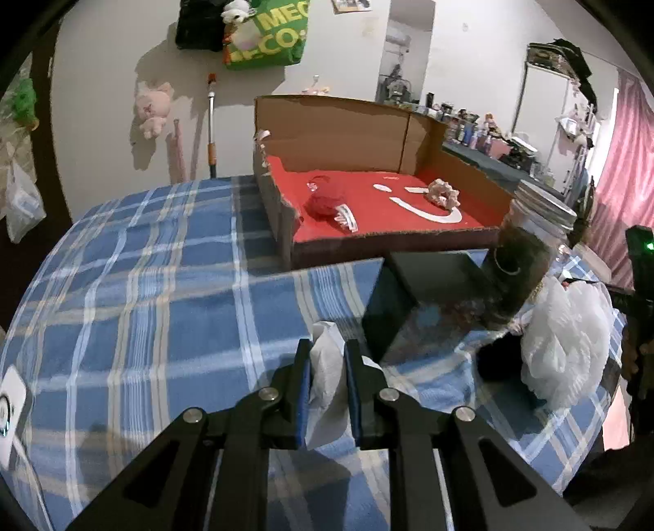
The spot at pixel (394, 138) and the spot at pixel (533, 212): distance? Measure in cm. 36.4 cm
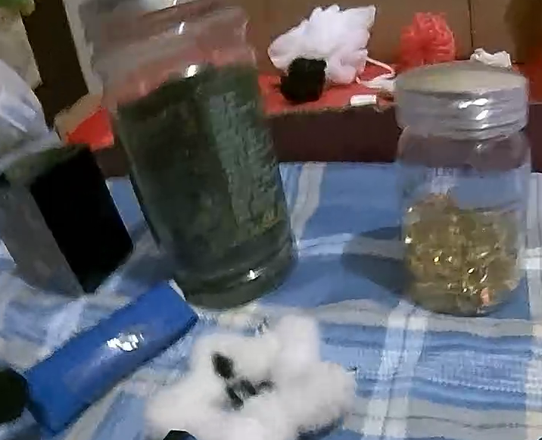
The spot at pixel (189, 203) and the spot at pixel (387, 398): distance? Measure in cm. 9.4 cm
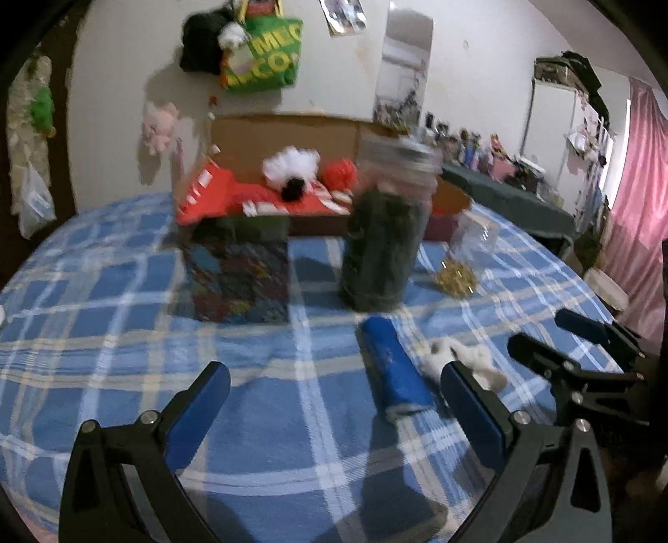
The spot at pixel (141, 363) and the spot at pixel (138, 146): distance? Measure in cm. 138.4 cm
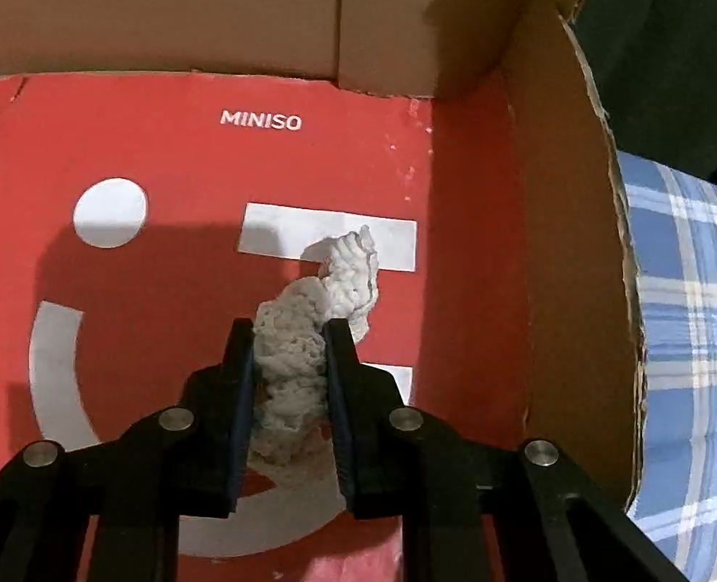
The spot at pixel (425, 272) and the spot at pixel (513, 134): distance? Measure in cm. 6.0 cm
